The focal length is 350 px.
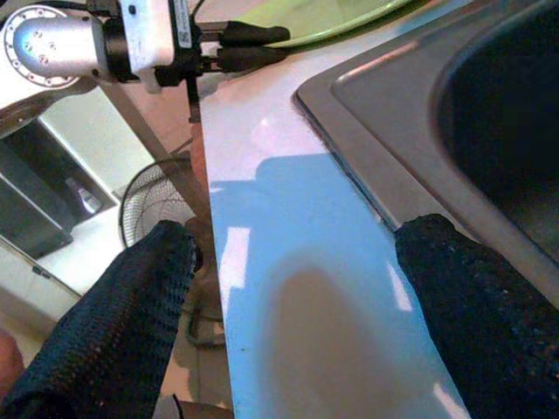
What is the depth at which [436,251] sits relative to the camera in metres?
0.082

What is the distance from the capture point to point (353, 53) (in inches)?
9.61

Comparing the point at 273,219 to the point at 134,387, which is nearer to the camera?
the point at 134,387

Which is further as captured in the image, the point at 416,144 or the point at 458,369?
the point at 416,144

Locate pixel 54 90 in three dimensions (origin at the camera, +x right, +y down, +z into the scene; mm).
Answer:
(-173, -89, 268)

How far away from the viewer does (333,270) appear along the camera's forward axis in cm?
12.4

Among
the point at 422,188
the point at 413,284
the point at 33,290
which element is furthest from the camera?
the point at 33,290

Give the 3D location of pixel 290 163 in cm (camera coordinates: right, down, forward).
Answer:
(0.6, -2.1, 18.0)

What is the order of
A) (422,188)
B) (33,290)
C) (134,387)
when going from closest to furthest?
(134,387) → (422,188) → (33,290)

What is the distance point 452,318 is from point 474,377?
0.47 inches

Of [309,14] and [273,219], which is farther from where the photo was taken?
[309,14]

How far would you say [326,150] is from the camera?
0.578 ft

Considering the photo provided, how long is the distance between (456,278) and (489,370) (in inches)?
0.71

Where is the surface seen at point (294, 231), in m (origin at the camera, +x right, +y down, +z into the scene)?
(0.007, 0.011, 0.144)

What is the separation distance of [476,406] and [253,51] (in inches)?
11.24

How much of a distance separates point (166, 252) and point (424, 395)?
0.232 feet

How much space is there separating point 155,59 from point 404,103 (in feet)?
0.546

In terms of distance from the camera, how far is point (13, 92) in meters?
0.262

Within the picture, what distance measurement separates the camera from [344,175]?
0.515 ft

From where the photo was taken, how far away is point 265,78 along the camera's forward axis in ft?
0.909

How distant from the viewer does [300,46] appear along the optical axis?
0.294 metres

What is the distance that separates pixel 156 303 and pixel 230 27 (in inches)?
10.96

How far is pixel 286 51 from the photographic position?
11.56 inches
